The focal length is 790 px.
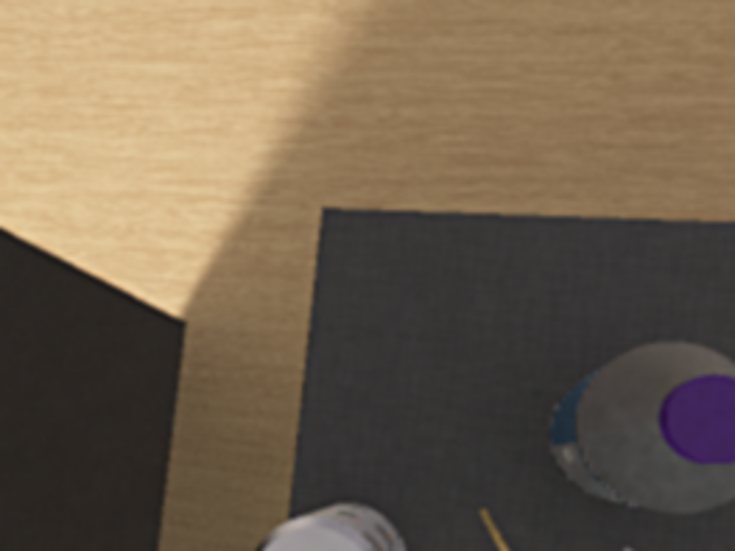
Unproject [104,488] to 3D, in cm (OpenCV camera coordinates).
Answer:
(-31.4, 25.4, 89.7)

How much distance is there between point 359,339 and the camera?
0.487m

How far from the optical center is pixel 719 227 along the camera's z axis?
0.479 meters

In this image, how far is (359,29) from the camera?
1224mm

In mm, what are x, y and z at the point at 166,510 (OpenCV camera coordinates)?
(-290, 339, 1090)

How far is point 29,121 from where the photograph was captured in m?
1.260

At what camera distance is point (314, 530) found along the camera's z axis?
34.6 cm

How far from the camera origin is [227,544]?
107.0 cm

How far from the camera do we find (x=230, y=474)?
43.02 inches

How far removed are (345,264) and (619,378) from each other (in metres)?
0.211

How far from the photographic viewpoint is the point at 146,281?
1.174 meters

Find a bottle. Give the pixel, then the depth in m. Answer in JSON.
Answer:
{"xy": [638, 440], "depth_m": 0.307}
